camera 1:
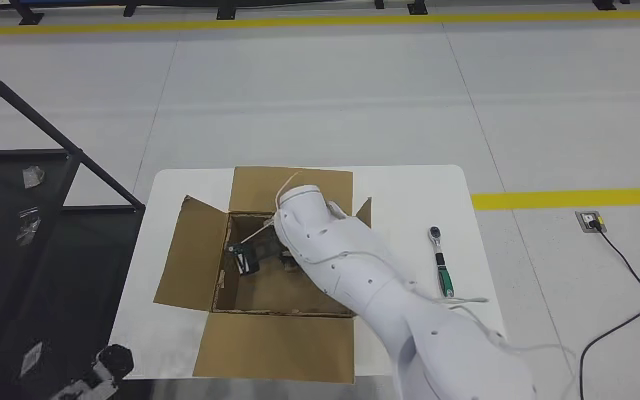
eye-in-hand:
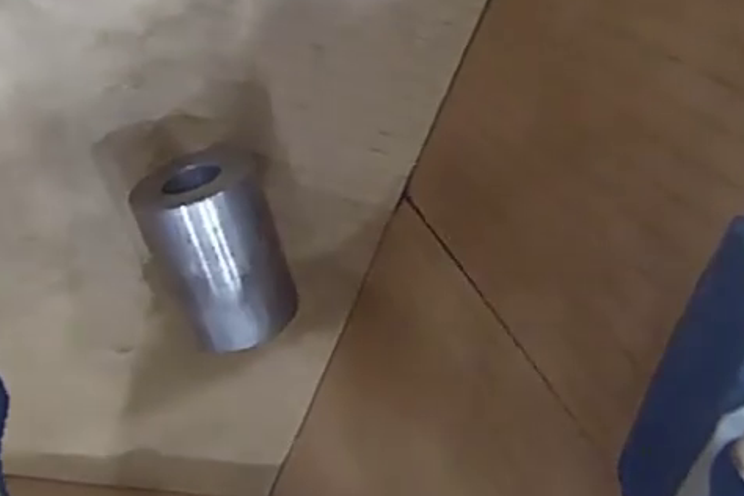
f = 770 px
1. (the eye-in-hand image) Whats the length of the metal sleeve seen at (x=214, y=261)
2.3in, roughly.
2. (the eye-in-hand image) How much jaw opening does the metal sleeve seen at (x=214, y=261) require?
Something like 1.3in.
